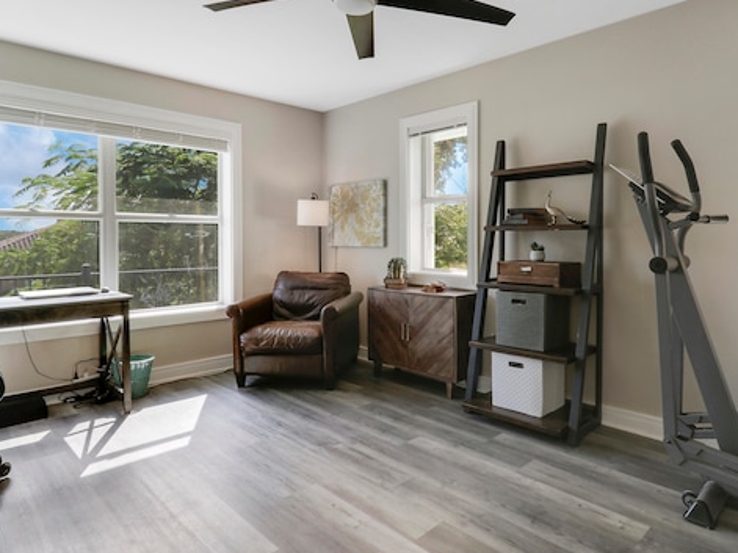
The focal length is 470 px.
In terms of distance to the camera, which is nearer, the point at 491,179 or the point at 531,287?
the point at 531,287

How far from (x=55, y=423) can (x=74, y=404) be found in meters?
0.35

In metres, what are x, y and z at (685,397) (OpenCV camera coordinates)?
(1.79, 0.68, 2.62)

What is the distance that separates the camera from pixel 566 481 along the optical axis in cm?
231

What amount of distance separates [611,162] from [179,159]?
11.3 ft

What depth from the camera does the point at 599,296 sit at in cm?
293

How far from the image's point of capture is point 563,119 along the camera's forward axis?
3055mm

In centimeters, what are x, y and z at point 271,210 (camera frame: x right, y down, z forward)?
(-93, -65, 465)

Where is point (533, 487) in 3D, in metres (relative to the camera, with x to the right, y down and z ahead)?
(0.79, 1.00, 2.26)

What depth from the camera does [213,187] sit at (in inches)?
173

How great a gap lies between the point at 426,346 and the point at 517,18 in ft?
7.55

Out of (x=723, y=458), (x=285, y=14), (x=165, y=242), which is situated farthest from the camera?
(x=165, y=242)

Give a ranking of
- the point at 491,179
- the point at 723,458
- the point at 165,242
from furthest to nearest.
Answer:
the point at 165,242 → the point at 491,179 → the point at 723,458

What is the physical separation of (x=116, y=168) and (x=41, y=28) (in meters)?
1.06

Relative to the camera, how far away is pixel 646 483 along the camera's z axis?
226 centimetres

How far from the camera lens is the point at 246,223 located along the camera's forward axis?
4487 mm

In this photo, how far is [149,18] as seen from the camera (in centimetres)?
286

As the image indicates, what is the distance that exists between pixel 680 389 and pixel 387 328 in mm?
2152

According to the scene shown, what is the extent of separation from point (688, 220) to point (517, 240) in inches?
51.8

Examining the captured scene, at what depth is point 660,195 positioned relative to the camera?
2171mm

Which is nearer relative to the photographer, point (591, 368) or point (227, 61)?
point (591, 368)

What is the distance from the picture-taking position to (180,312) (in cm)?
414

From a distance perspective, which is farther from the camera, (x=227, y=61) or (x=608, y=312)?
(x=227, y=61)
